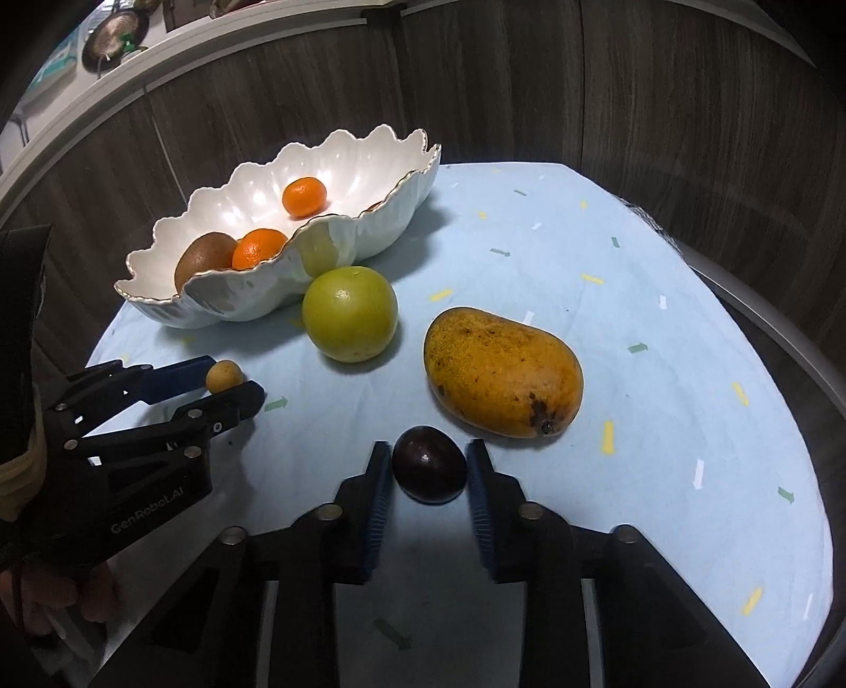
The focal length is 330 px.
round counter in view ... Yes.
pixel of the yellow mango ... 503,379
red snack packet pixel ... No red snack packet in view.
